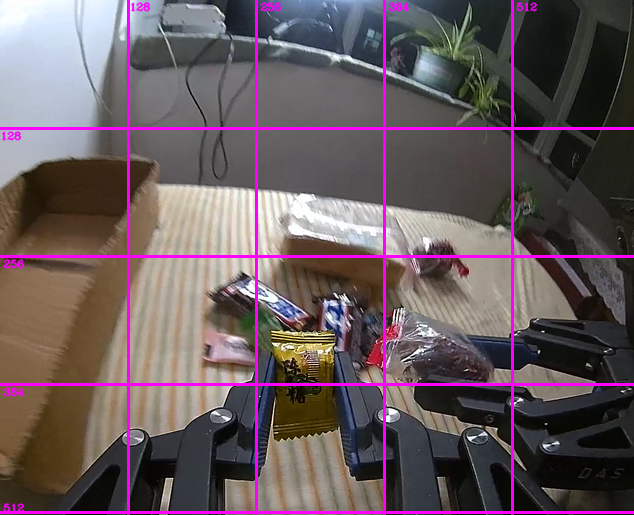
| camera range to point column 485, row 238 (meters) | 0.435 |
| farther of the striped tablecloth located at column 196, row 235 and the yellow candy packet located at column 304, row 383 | striped tablecloth |
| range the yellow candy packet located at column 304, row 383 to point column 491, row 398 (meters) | 0.082 |
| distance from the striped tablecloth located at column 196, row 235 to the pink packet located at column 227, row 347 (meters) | 0.125 |
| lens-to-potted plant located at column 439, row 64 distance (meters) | 0.597 |
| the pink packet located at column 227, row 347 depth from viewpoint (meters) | 0.179 |
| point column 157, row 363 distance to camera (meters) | 0.157 |
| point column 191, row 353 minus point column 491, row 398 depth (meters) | 0.073 |
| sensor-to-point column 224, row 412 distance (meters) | 0.075 |
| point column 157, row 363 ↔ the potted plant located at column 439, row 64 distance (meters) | 0.840 |
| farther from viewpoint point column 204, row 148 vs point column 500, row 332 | point column 204, row 148 |
